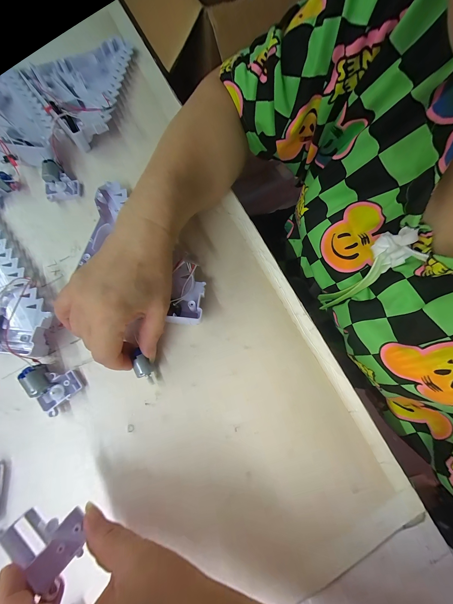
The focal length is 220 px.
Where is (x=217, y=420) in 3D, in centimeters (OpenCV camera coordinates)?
(-0.8, 11.5, 21.4)

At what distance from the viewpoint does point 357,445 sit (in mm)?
212

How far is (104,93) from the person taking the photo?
0.297 metres

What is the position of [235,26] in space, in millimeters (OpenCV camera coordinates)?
(14, -427, 344)

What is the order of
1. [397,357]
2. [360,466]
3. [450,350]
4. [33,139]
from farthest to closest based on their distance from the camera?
1. [33,139]
2. [360,466]
3. [397,357]
4. [450,350]

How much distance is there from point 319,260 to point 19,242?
0.351m

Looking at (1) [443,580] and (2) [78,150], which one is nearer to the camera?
(1) [443,580]

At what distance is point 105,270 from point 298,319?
0.192m

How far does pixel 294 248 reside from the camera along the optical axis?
339mm

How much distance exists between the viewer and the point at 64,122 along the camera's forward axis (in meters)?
0.268

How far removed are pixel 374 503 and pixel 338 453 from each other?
48 mm

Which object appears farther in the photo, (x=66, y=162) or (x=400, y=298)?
(x=66, y=162)

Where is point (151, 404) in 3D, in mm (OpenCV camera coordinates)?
(-74, 101, 218)

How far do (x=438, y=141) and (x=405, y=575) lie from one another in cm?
34.7

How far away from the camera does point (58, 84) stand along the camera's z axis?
292mm

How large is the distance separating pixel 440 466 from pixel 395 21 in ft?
1.221

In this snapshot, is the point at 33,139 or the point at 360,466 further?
the point at 33,139

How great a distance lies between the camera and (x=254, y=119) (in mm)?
235

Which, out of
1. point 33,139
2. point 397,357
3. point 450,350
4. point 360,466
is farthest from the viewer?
point 33,139

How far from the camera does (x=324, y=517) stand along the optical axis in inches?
7.72

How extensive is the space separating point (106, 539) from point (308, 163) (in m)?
0.389

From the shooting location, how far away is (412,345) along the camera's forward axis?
0.183 metres

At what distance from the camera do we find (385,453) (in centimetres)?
20.9
